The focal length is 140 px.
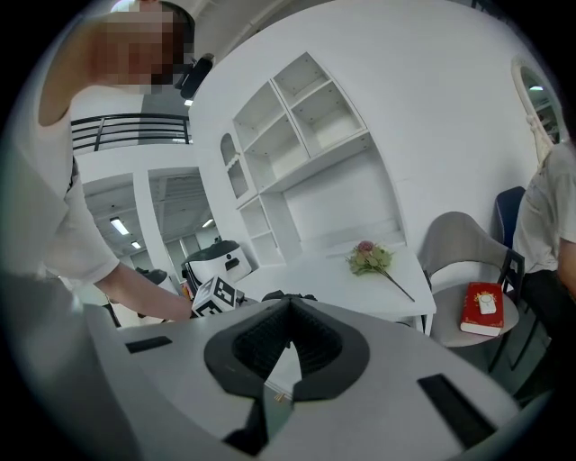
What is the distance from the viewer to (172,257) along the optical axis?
493.5 cm

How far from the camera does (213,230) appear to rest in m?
6.163

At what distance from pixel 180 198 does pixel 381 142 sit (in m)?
3.727

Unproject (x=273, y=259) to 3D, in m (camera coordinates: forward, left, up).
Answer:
(1.098, 0.145, -0.241)

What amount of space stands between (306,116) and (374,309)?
0.956 metres

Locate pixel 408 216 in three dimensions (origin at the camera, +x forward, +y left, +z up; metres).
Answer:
(0.611, -0.650, 0.078)

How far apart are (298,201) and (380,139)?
2.163ft

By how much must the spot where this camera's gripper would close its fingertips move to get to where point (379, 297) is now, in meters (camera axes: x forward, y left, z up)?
(0.194, -0.242, -0.125)

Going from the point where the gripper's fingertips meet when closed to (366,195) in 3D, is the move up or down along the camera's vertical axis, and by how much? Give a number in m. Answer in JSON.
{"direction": "up", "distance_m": 0.255}

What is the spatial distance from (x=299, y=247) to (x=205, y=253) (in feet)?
2.737

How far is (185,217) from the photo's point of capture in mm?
3997

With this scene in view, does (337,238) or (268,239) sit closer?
(337,238)

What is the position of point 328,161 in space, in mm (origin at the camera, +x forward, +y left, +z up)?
(683, -204, 378)

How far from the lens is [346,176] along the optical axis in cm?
75.0

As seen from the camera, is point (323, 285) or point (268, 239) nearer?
point (323, 285)

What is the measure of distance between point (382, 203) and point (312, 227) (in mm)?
482

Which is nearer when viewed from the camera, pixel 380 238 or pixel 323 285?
pixel 323 285

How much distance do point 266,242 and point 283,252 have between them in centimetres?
30.2

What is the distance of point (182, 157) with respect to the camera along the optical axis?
161.0 centimetres

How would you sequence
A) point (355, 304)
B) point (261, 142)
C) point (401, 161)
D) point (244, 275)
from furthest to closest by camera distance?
point (244, 275) → point (261, 142) → point (401, 161) → point (355, 304)

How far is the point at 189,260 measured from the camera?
1095 millimetres

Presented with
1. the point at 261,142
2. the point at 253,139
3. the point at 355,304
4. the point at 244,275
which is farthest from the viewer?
the point at 244,275

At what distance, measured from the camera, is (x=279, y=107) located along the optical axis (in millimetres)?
818

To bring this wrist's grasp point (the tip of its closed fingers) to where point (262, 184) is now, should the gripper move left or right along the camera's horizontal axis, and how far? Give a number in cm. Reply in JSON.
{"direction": "left", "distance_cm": 18.8}

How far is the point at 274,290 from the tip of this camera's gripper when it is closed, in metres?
0.525

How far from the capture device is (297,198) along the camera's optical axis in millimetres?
985

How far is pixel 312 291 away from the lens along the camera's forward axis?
1.528 ft
